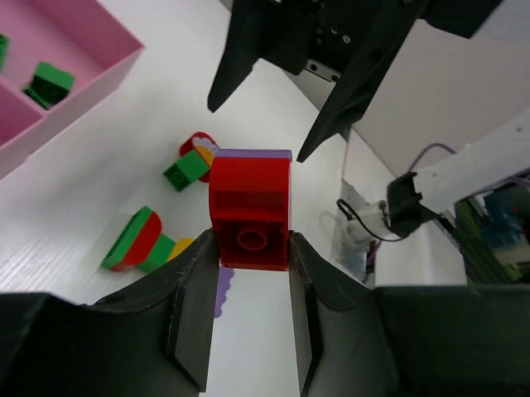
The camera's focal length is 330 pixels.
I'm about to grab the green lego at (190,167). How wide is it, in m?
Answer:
0.031
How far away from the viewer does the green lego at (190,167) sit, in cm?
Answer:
39.0
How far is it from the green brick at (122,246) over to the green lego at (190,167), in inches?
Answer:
5.1
